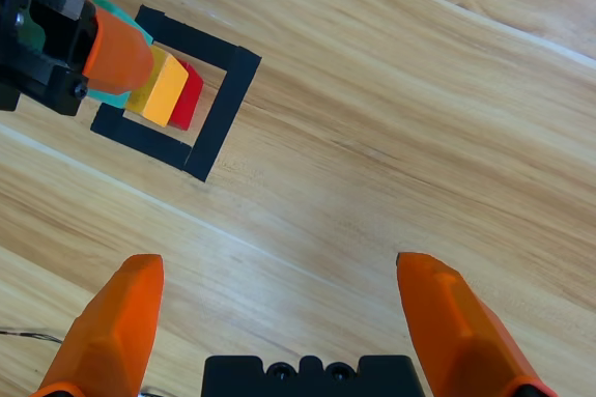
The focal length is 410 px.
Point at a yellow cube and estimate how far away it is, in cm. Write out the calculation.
Position in the image: (154, 101)
Edges: (145, 118), (172, 56)
Size in the image = sqrt((172 - 145)^2 + (118 - 56)^2) = 68 px
Real size: about 3.9 cm
Depth = focal length * real size / size in the image = 410 * 3.9 / 68 = 23.5 cm
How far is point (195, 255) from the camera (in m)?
0.318
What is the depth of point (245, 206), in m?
0.311
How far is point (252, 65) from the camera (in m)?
0.304
